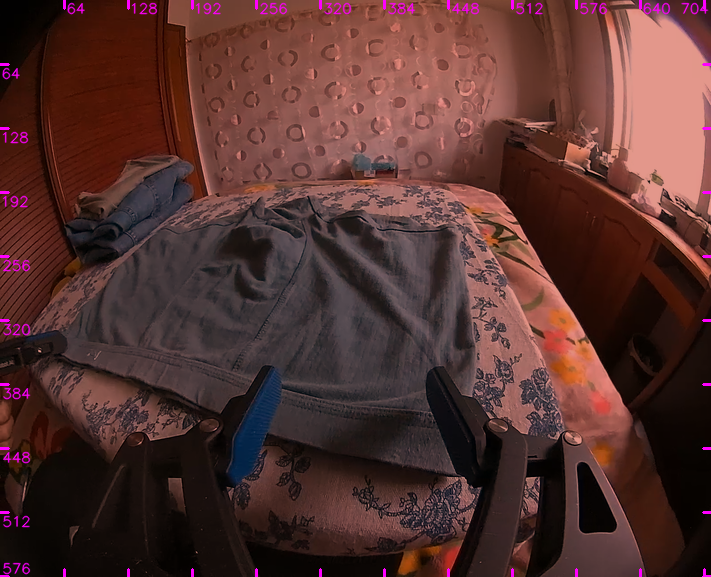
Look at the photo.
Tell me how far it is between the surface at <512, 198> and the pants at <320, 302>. 211.2 cm
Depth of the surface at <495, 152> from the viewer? 175.4 cm
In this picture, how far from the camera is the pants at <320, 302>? 12.6 cm
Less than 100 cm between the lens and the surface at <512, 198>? nope
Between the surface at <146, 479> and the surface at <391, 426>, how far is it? 6.9 cm
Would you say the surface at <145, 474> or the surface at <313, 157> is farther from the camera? the surface at <313, 157>
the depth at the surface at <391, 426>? 7.8 cm
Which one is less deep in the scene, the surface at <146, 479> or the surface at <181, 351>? the surface at <146, 479>
